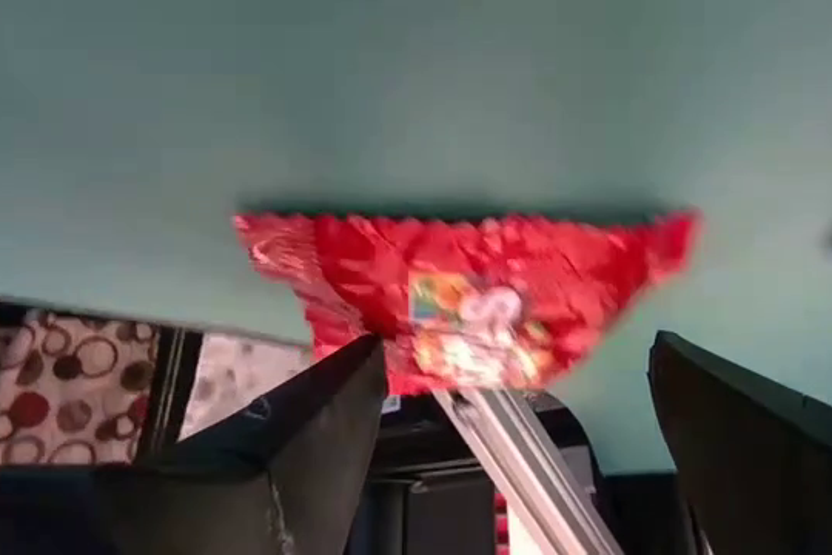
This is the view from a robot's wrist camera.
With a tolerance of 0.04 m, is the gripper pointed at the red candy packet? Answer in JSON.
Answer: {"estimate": true}
